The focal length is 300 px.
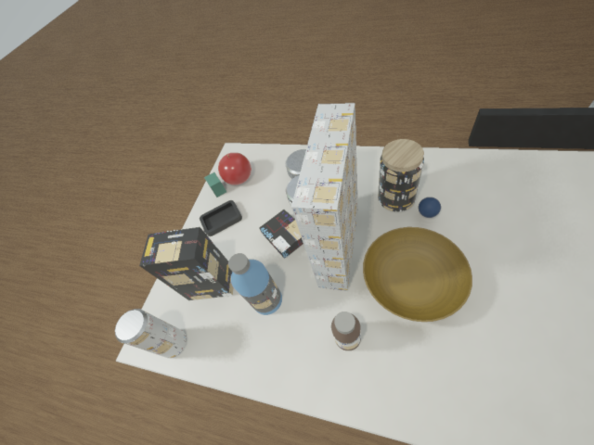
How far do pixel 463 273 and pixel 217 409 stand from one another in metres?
1.058

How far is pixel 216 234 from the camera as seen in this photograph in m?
0.701

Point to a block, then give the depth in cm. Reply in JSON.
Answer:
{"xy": [215, 184], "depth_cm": 73.4}

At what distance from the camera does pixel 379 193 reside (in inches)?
25.12

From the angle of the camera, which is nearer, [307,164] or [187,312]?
[307,164]

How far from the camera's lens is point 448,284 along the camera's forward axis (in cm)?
53.1

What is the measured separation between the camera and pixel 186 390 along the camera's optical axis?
1.198 meters

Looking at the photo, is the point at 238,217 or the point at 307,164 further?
the point at 238,217

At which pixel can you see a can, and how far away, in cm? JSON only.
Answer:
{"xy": [149, 334], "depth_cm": 47.2}

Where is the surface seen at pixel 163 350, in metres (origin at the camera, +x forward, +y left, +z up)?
(0.519, 0.230, -0.222)

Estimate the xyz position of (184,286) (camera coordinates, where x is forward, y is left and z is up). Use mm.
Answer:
(555, 208, -117)

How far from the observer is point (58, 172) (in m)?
2.179

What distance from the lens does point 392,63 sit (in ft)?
7.113

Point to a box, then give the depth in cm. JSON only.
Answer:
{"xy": [282, 233], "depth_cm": 63.3}

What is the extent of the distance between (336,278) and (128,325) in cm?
34.0

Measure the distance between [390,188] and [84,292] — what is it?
1.658m

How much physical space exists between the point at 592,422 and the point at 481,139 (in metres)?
1.461

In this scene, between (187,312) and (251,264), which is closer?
(251,264)

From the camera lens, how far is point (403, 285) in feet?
1.808

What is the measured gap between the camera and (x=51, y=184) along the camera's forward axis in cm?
211.5
